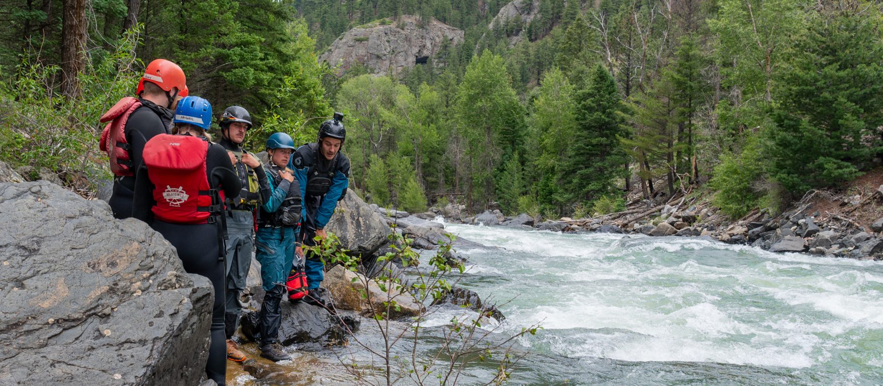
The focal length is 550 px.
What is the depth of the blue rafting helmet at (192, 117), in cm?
326.4
